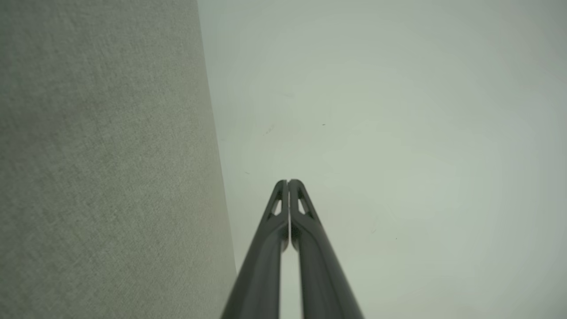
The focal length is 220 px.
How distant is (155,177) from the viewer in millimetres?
184

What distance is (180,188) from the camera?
0.734 feet

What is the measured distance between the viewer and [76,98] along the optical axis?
4.57 inches

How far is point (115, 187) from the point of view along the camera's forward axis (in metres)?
0.144

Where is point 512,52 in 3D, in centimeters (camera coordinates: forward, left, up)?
(46.6, -53.2, 23.6)

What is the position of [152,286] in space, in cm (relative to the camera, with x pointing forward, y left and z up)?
(18.3, 11.3, -11.5)

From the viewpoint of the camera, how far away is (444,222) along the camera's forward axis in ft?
2.182

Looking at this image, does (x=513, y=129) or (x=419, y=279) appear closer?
(x=513, y=129)

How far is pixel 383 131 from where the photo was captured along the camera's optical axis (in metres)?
0.593

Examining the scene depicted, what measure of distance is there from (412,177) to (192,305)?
63.8 centimetres

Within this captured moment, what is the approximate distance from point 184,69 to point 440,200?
759 mm

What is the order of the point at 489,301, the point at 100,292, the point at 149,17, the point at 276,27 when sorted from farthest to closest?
the point at 489,301 → the point at 276,27 → the point at 149,17 → the point at 100,292

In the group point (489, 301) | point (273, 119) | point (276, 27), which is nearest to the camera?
point (276, 27)

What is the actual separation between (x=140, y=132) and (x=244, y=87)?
41.6cm

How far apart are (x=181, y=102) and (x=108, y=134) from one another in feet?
0.326

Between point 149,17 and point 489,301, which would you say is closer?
point 149,17

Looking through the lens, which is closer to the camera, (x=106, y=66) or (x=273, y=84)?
(x=106, y=66)

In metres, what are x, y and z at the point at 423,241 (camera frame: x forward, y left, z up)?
(0.702, -0.466, -0.290)

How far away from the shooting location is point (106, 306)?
0.137 m

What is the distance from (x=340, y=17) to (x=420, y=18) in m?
0.172

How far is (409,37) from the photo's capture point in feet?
1.549

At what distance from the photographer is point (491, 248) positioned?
2.377ft

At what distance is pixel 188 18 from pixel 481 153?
75.0 centimetres
